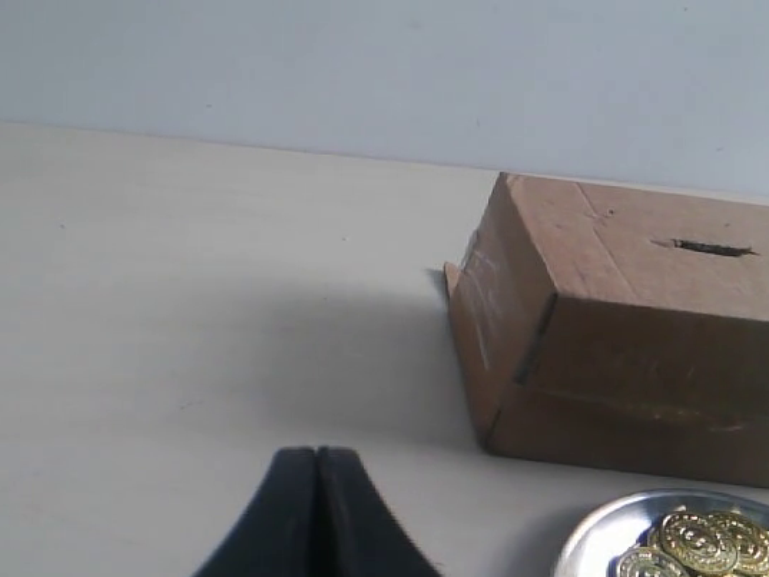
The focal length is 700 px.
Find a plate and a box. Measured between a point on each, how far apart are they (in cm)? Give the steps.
Plate: at (615, 526), depth ≈ 33.1 cm
Box: at (612, 311), depth ≈ 31.4 cm
Gap across the image ≈ 10.0 cm
Depth gap = 33.1 − 31.4 = 1.7 cm
Total distance = √(gap across the image² + depth gap²) = √(10.0² + 1.7²) = 10.1 cm
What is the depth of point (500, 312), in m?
0.372
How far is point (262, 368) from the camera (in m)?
0.403
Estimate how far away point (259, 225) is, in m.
0.538
